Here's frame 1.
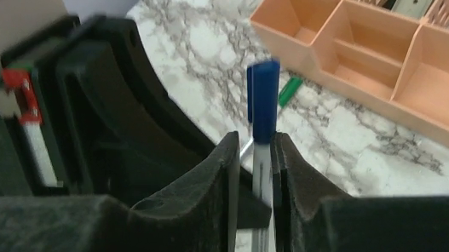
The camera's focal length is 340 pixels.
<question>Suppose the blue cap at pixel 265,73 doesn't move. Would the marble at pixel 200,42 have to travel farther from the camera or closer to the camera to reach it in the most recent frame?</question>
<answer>Closer.</answer>
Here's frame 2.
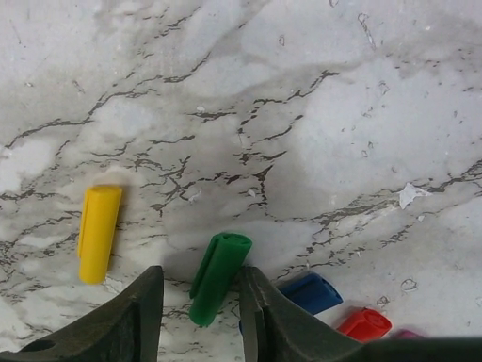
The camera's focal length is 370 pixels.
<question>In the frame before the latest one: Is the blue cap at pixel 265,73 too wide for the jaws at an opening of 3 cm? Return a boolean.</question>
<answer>False</answer>
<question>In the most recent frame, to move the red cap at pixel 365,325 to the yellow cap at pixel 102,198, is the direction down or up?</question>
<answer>Up.</answer>
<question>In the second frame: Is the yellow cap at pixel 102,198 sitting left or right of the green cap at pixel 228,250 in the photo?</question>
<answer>Left.</answer>
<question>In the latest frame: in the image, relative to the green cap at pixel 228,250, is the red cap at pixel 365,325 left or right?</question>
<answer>Right.</answer>
